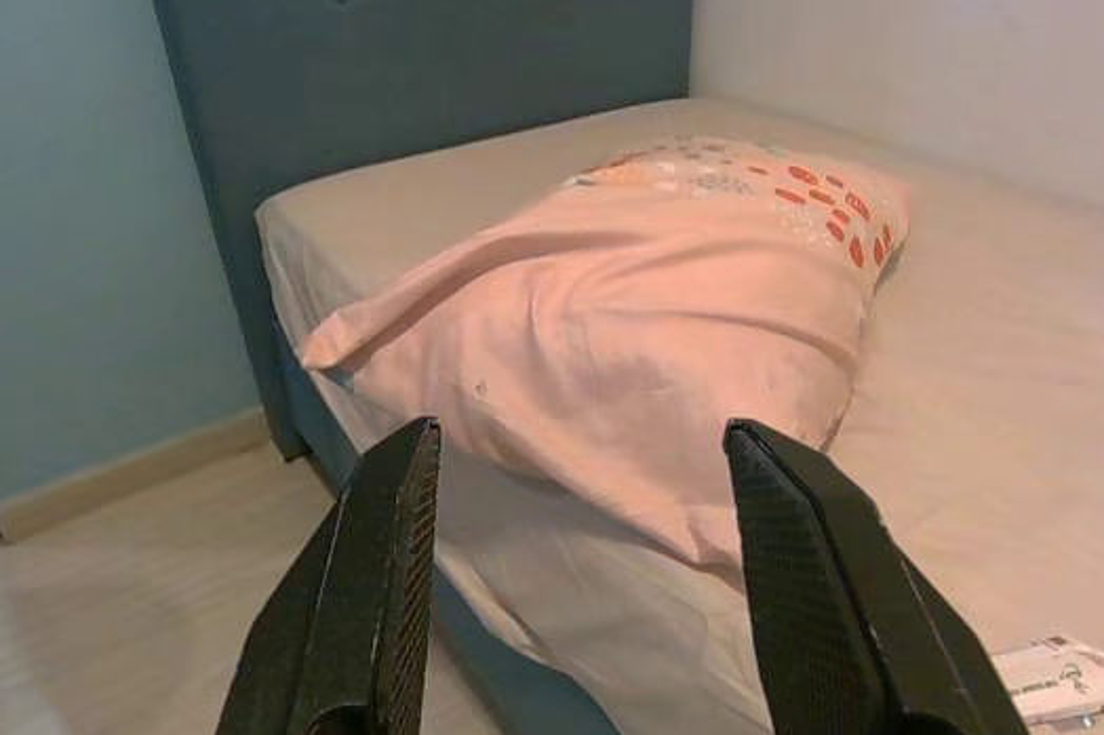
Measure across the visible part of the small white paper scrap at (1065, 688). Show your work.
Real span ≈ 4.4 cm
Edge pixels: (1050, 638), (1076, 721)
Span in the image = sqrt((1076 - 1050)^2 + (721 - 638)^2) = 87 px
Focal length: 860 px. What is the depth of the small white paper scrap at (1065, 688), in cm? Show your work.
Distance = focal length * real span / span in the image = 860 * 4.4 / 87 = 43.5 cm
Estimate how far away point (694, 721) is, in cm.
52.9
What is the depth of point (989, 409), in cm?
69.6
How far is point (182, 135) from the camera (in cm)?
114.6
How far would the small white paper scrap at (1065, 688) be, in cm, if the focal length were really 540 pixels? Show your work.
Distance = focal length * real span / span in the image = 540 * 4.4 / 87 = 27.3 cm
